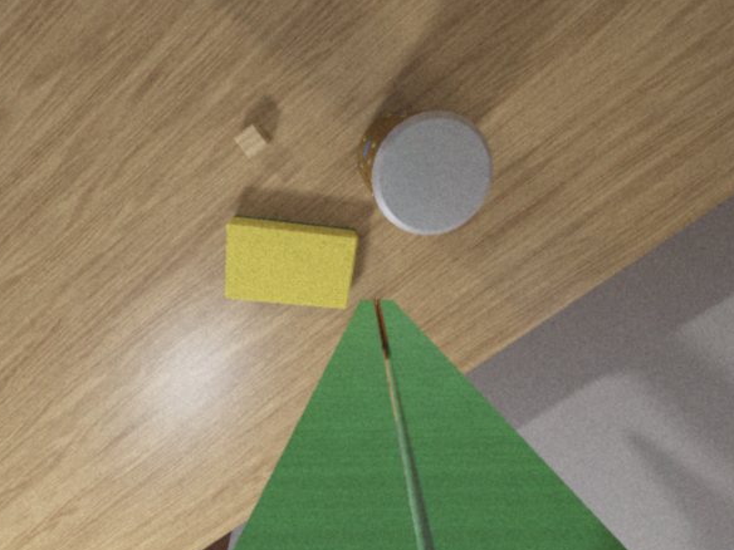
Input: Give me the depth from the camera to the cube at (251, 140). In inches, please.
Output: 11.2in.
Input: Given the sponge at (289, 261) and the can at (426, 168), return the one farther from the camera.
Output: The sponge, I'd say.
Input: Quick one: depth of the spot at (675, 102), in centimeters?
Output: About 32.9cm from the camera.
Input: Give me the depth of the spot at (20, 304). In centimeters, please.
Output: Maybe 33.5cm.
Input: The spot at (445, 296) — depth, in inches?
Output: Around 15.0in.
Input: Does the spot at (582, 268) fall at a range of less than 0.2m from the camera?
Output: No.
